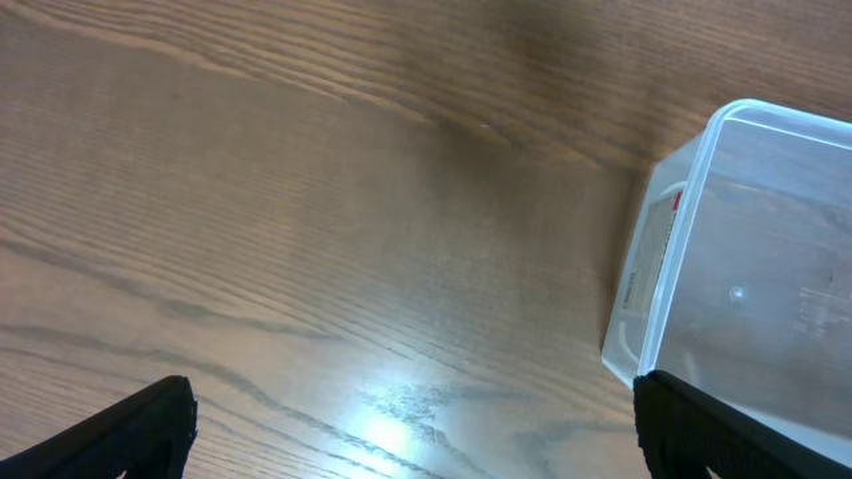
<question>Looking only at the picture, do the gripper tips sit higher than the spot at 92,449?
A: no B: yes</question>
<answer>B</answer>
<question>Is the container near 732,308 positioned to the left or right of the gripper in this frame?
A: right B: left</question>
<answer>A</answer>
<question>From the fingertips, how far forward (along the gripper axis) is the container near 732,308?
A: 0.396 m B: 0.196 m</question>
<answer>B</answer>
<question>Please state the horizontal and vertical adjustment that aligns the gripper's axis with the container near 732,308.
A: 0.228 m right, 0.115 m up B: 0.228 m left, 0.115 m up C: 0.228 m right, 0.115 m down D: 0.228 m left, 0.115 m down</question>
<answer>C</answer>
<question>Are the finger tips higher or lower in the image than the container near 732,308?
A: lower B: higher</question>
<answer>A</answer>
